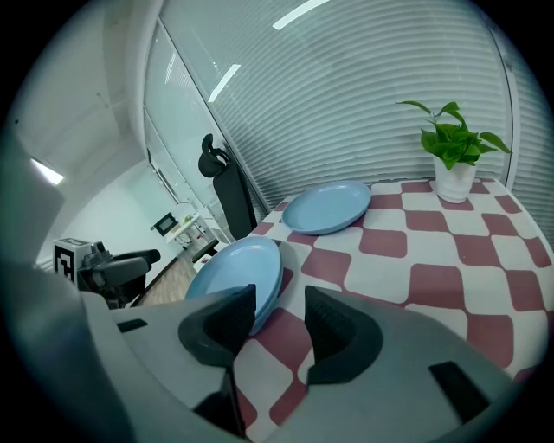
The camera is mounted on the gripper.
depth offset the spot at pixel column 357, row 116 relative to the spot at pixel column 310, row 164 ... -19.7 cm.
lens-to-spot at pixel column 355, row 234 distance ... 24.7 cm.
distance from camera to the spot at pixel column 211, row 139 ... 53.1 cm.
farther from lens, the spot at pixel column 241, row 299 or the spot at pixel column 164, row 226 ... The spot at pixel column 164, row 226.
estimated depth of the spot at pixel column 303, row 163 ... 50.2 cm.
